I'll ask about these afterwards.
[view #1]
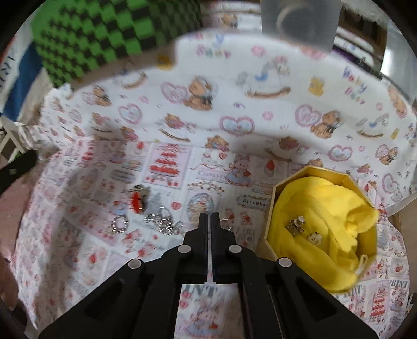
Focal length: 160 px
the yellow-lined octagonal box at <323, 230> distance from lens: 4.8 inches
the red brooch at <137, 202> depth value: 6.5 inches
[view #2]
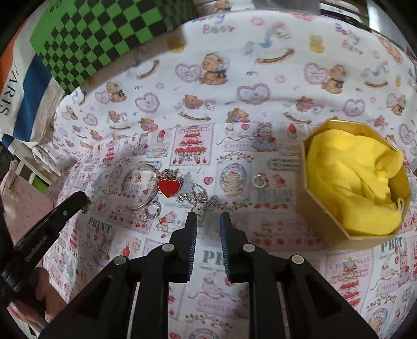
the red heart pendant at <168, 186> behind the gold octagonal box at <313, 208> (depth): 3.2 inches
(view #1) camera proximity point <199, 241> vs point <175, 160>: point <199, 241>
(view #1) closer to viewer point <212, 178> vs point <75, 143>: point <212, 178>
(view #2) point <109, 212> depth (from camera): 7.1 inches
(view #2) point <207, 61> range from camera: 5.0 inches
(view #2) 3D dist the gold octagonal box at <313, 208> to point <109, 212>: 8.9 inches
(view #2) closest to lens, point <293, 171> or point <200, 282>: point <200, 282>
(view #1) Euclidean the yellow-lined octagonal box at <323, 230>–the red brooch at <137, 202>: 7.9 inches
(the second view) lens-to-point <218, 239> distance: 5.3 inches
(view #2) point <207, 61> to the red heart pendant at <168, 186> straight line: 5.6 inches
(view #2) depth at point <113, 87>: 6.3 inches
